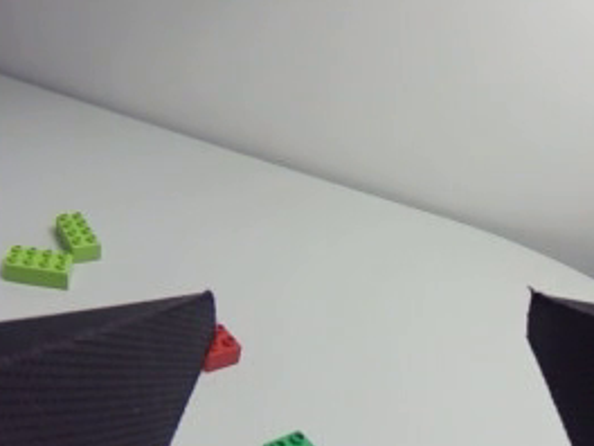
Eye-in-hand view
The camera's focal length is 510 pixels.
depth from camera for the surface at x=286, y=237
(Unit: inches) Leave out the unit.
24.8
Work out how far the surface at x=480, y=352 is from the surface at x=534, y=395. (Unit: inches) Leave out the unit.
3.0
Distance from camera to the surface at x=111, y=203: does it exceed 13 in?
yep
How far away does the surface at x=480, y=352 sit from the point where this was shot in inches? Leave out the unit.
19.3
